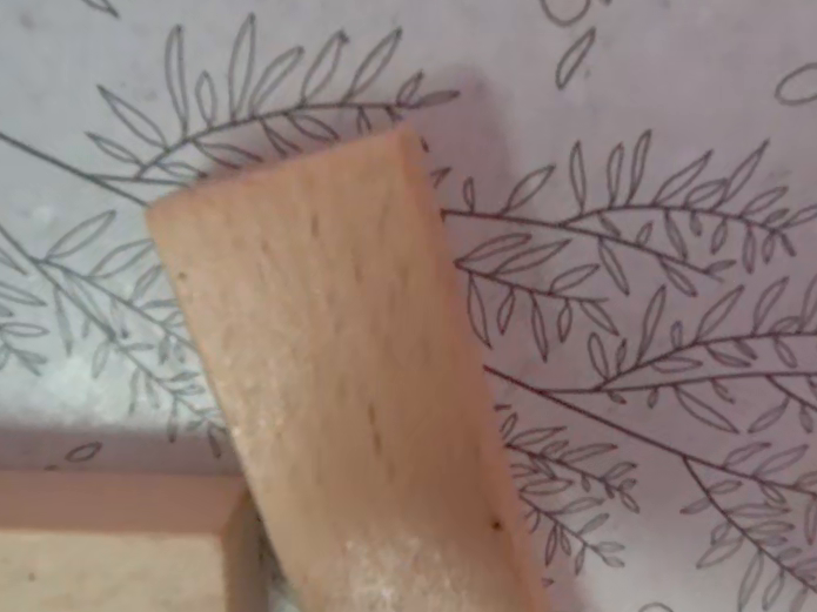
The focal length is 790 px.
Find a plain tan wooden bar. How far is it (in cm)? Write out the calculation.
Location: (366, 452)
Opposite edges: (267, 531), (507, 463)
Span in pixels = sqrt((507 - 267)**2 + (531 - 463)**2) = 249 px
Real span ~ 3.0 cm
Distance = focal length * real span / span in pixels = 790 * 3.0 / 249 = 9.5 cm
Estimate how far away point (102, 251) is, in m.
0.102
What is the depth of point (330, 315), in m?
0.088
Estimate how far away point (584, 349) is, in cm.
10.6
